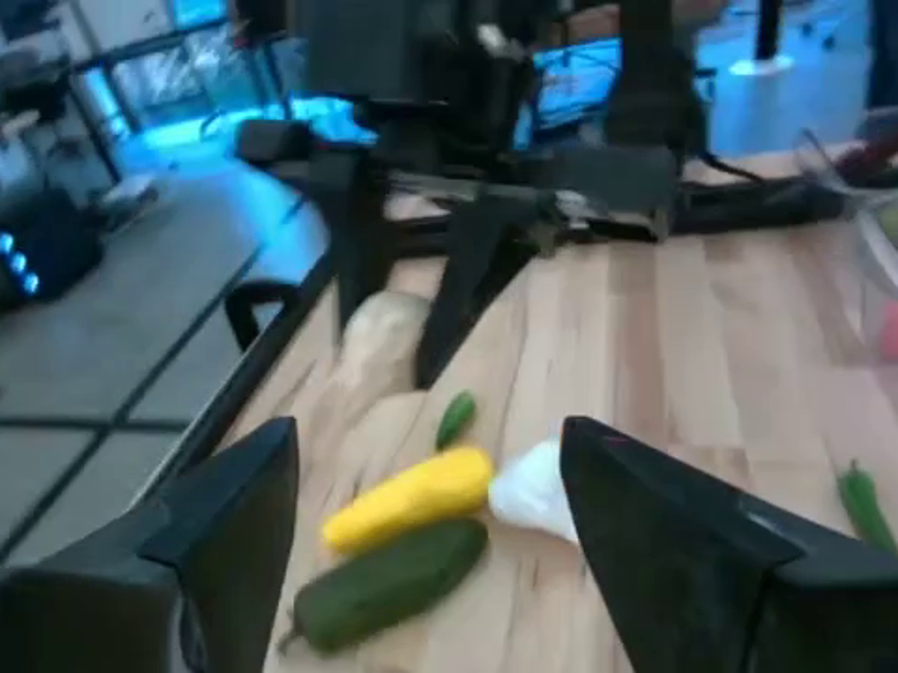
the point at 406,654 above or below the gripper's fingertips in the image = below
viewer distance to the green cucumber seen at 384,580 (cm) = 34.6
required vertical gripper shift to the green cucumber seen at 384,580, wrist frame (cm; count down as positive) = +19.1
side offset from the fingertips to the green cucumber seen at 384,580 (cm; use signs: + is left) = +0.5
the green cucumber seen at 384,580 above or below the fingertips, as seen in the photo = below
